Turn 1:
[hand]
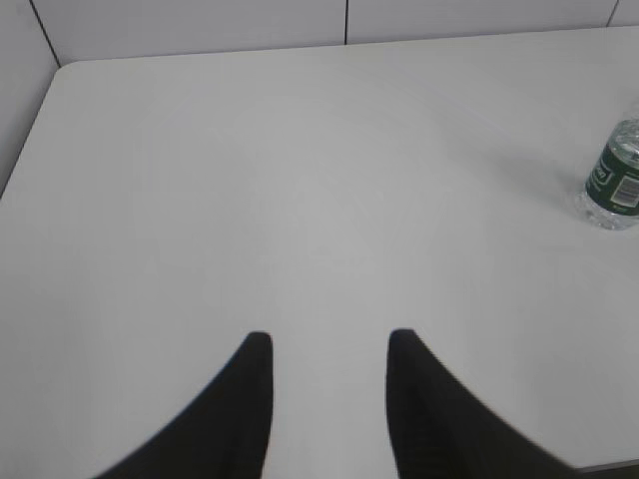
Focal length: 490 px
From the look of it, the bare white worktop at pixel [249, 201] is 0.49 metres from the camera.
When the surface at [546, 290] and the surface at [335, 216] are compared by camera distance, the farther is the surface at [335, 216].
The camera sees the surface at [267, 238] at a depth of 0.46 metres.
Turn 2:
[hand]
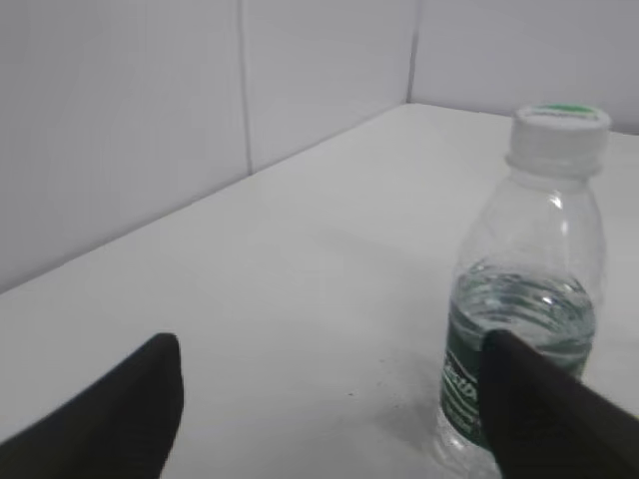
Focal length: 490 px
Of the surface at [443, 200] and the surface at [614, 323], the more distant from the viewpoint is the surface at [443, 200].
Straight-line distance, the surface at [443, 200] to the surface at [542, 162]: 0.29 metres.
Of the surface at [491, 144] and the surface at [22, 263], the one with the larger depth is the surface at [491, 144].
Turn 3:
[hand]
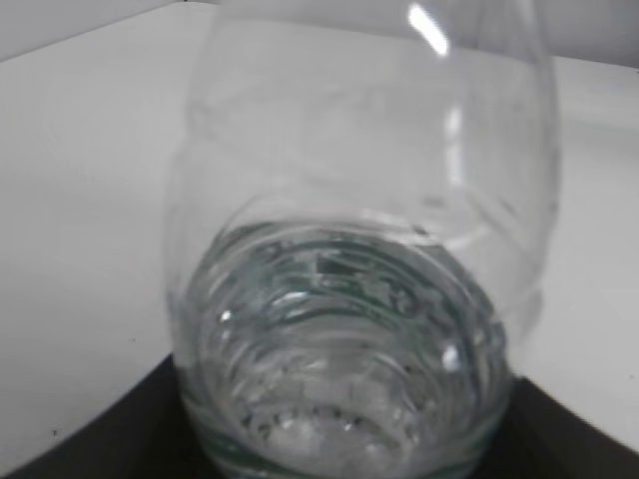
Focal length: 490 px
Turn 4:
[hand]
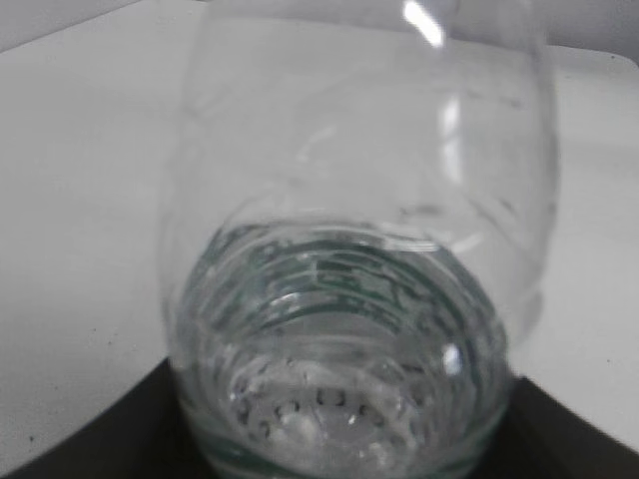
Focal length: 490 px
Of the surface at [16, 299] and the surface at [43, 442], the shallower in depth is the surface at [43, 442].
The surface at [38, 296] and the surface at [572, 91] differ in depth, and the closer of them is the surface at [38, 296].
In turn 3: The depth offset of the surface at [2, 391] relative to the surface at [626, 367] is -0.02 metres.
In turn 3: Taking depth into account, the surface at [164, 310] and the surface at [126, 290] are 0.02 metres apart.
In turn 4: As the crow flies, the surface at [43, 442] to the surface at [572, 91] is 0.39 metres.
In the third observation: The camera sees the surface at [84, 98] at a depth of 0.33 metres.
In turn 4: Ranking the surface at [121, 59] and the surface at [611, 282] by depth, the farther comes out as the surface at [121, 59].
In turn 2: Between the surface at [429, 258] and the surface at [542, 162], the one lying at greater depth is the surface at [429, 258].
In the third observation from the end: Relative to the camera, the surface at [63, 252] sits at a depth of 0.40 metres.
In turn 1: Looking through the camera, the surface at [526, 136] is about 0.54 metres away.
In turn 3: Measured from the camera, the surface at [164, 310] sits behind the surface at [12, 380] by 0.03 metres.
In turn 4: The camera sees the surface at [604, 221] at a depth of 0.24 metres.
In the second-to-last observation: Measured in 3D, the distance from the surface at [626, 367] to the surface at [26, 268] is 0.22 metres.
